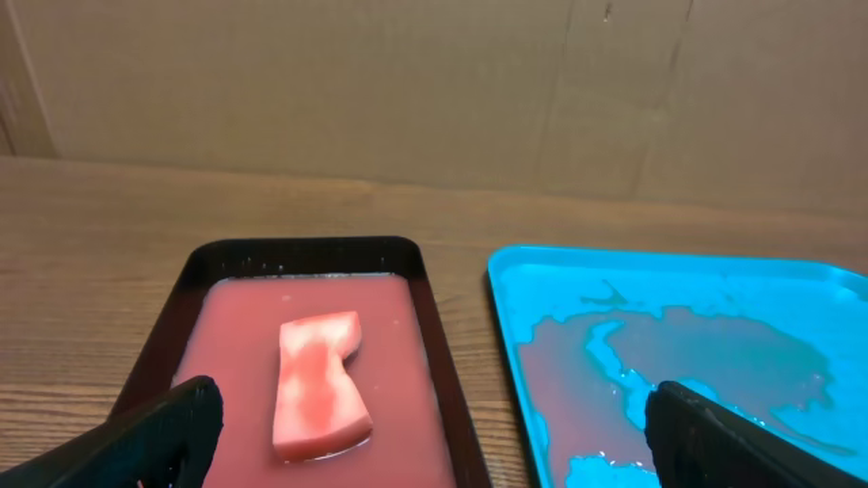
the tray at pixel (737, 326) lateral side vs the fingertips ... right
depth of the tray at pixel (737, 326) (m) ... 0.391
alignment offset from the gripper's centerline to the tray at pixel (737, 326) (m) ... 0.270 to the right, 0.165 down
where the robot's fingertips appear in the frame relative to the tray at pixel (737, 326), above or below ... below
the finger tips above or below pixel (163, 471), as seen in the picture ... above
